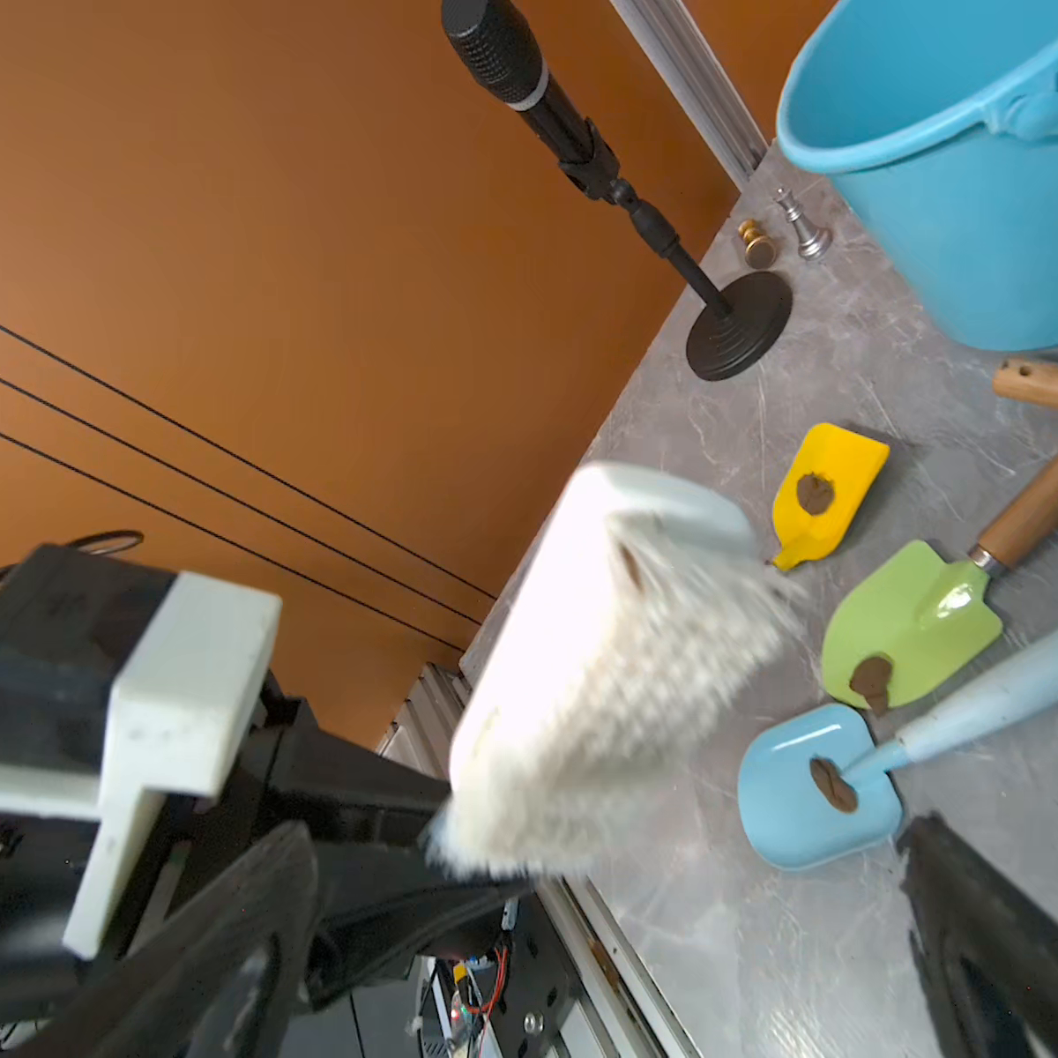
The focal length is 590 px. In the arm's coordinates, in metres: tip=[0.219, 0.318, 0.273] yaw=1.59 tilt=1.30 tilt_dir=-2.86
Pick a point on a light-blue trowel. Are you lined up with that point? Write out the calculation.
Light-blue trowel: pixel (815, 786)
Where the gripper would land if it went straight down: (1057, 1003)
Offset right in the picture ≈ -0.077 m
Offset up in the picture ≈ 0.093 m
Picture right, in the arm's axes = (cos(yaw), sin(yaw)) = (cos(1.59), sin(1.59)) = (-0.019, 1.000)
Picture up, in the arm's axes = (-sin(yaw), cos(yaw)) = (-1.000, -0.019)
Move = offset right × picture right + offset up × picture up = -0.077 × (-0.019, 1.000) + 0.093 × (-1.000, -0.019) = (-0.092, -0.079) m
Target = tip + move = (0.219, 0.318) + (-0.092, -0.079) = (0.127, 0.239) m
Distance to move = √((-0.092)² + (-0.079)²) = 0.121 m
Lined up (within 0.02 m)? 0.121 ≥ 0.02, so no
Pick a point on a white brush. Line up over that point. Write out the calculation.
White brush: pixel (608, 659)
Where the gripper would land if it went straight down: (1057, 1003)
Offset right in the picture ≈ 0.016 m (measured parallel to the ground, though from here the point appears left of the landing spot)
Offset up in the picture ≈ 0.019 m
Picture right, in the arm's axes = (cos(yaw), sin(yaw)) = (cos(1.59), sin(1.59)) = (-0.019, 1.000)
Picture up, in the arm's axes = (-sin(yaw), cos(yaw)) = (-1.000, -0.019)
Move = offset right × picture right + offset up × picture up = 0.016 × (-0.019, 1.000) + 0.019 × (-1.000, -0.019) = (-0.019, 0.016) m
Target = tip + move = (0.219, 0.318) + (-0.019, 0.016) = (0.200, 0.334) m
Distance to move = √((-0.019)² + 0.016²) = 0.025 m
Lined up already (within 0.02 m)? 0.025 ≥ 0.02, so no
